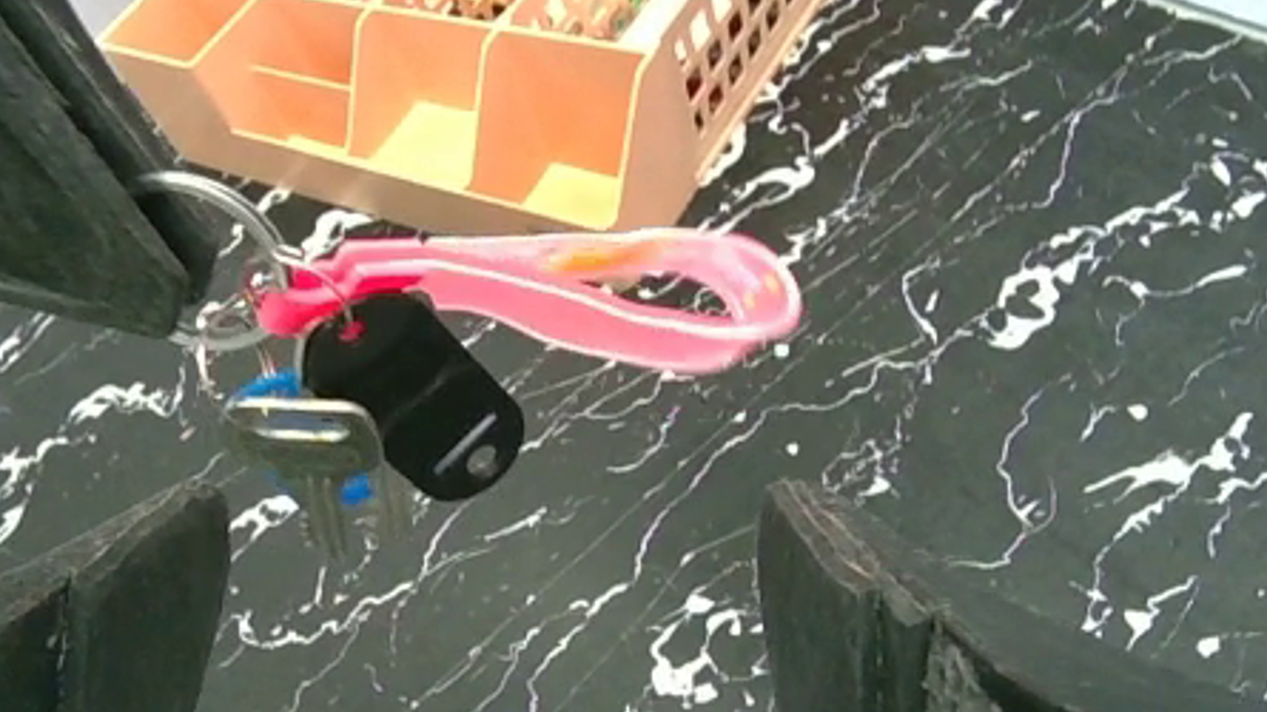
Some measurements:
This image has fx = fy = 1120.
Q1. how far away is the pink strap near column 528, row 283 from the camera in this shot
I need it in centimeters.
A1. About 18.2 cm.

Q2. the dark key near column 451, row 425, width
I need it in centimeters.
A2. About 1.8 cm.

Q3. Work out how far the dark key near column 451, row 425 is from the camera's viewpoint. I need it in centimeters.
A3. About 17.8 cm.

